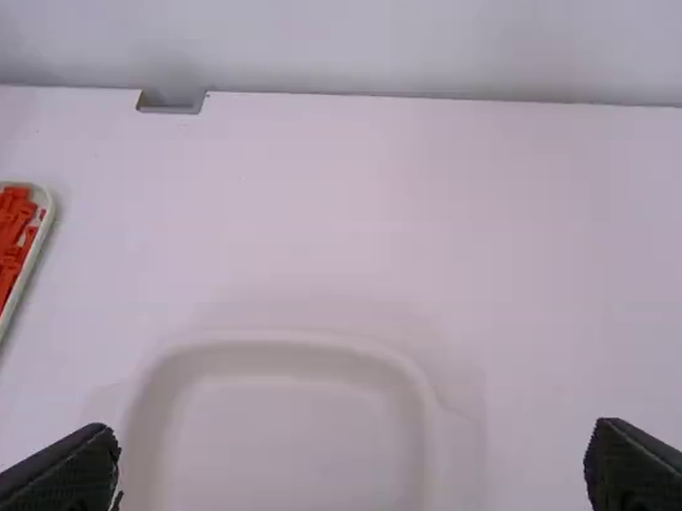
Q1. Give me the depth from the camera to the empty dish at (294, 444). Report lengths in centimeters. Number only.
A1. 32

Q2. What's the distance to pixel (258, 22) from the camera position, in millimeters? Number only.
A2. 446

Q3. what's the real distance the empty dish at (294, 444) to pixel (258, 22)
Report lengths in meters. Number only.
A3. 0.36

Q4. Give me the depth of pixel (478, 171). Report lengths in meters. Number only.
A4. 0.43

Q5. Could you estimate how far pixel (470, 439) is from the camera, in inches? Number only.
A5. 13

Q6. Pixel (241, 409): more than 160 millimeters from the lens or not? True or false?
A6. True

